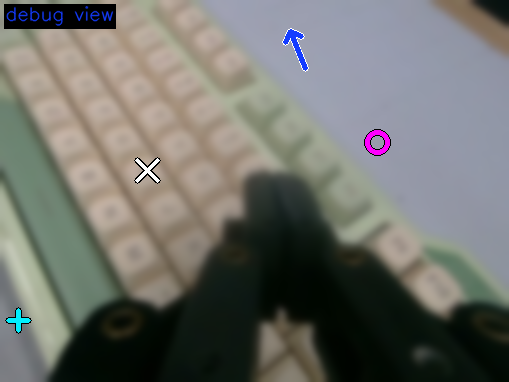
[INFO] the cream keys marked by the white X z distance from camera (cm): 13.8
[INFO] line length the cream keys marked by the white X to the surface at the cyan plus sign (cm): 7.5
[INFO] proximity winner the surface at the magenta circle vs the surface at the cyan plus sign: surface at the cyan plus sign
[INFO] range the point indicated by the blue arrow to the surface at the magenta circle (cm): 11.2
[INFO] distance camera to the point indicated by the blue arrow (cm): 26.0
